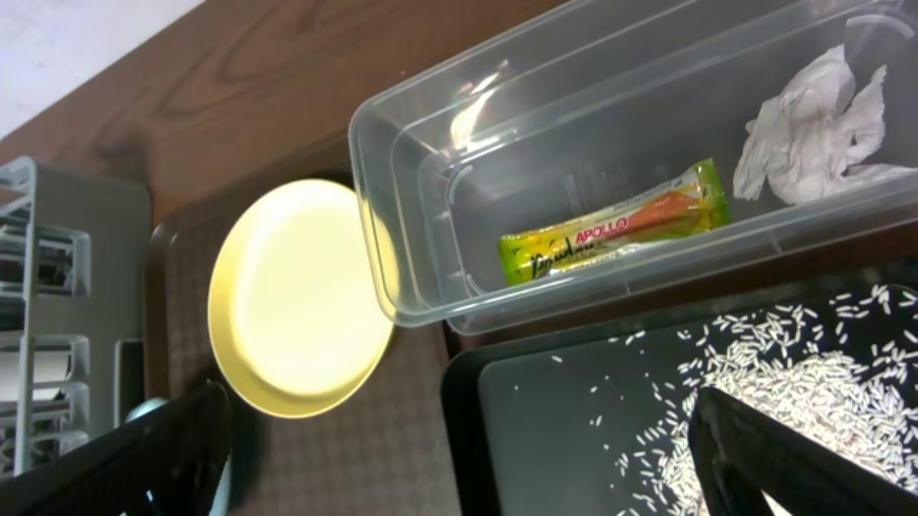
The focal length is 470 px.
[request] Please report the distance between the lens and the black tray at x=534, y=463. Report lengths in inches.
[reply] About 11.6 inches.
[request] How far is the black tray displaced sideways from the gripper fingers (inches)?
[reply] Estimate: 1.9 inches right.
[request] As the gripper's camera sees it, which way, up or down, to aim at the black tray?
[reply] Shift down.
